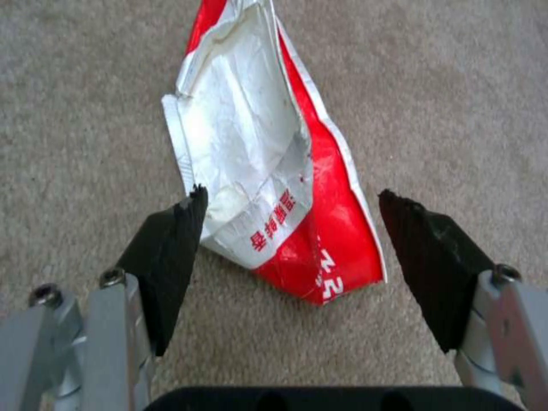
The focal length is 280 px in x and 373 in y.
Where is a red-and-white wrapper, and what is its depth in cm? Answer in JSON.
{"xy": [256, 137], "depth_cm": 14.4}
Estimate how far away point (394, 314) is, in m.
0.178
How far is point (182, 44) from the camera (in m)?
0.183
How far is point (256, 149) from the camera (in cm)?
14.3
